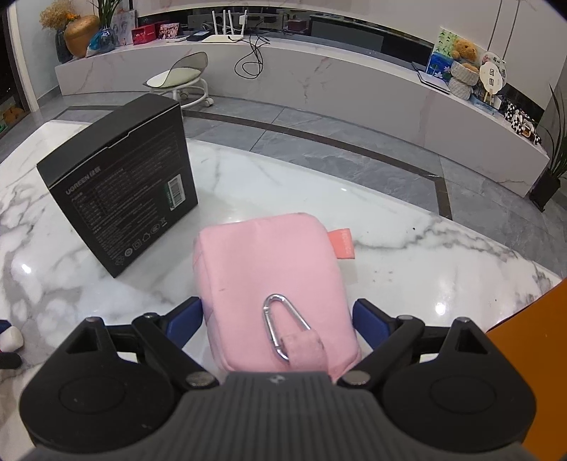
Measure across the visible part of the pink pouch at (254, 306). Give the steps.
Actual size ≈ 6.9 cm
Edge pixels: (205, 318), (343, 287)
Size in the image = sqrt((343 - 205)^2 + (318 - 287)^2) = 141 px
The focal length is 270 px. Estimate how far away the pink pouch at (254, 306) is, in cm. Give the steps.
Distance = focal length * actual size / size in the image = 270 * 6.9 / 141 = 13.2 cm
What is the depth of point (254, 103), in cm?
119.7
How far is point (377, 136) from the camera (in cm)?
108.8
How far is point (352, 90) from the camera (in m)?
1.008
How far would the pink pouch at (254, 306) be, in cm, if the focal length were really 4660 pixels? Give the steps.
Distance = focal length * actual size / size in the image = 4660 * 6.9 / 141 = 228.0 cm
